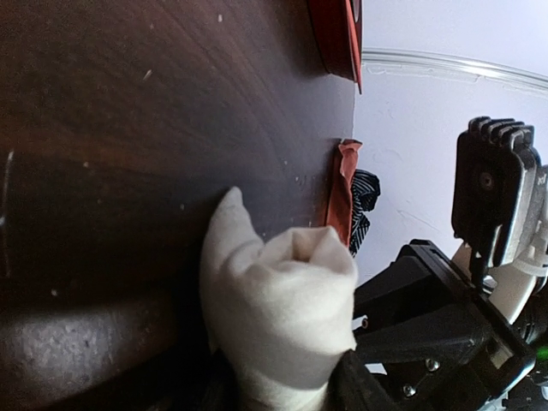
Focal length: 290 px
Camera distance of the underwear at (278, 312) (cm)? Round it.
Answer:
7 centimetres
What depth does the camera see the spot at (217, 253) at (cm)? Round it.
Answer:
8 centimetres
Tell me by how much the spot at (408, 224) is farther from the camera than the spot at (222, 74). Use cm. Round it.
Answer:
58 centimetres
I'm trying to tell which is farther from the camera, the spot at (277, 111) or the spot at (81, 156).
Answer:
The spot at (277, 111)
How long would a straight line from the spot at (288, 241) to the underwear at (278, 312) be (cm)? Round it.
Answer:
3 centimetres
